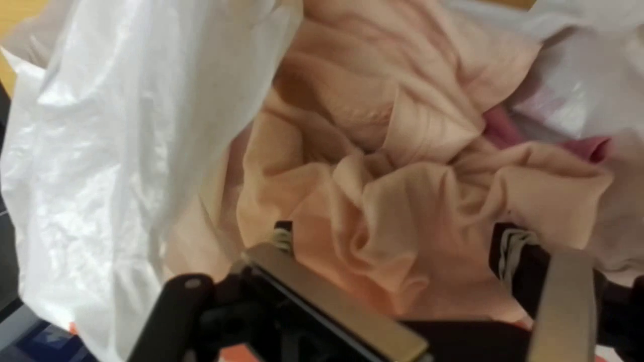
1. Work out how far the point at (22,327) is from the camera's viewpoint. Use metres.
approx. 2.903 metres
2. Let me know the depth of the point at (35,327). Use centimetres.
approx. 292.3 centimetres
